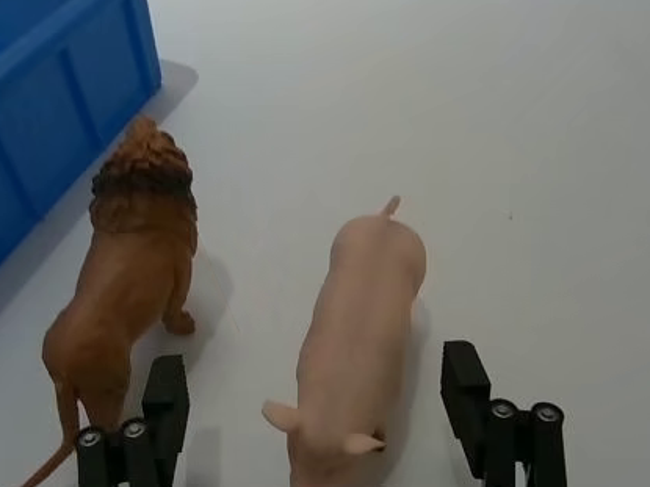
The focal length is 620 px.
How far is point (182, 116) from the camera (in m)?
0.306
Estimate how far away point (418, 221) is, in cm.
25.2
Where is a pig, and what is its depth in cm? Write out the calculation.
Position in the image: (361, 320)
Endpoints: (306, 336), (408, 361)
Apparent size = √((408 − 306)² + (361 − 336)²) = 105 px
Physical size ≈ 3.0 cm
Depth = focal length × physical size / apparent size = 620 × 3.0 / 105 = 17.7 cm
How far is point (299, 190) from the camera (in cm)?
26.8
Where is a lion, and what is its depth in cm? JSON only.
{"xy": [135, 279], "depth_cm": 17.6}
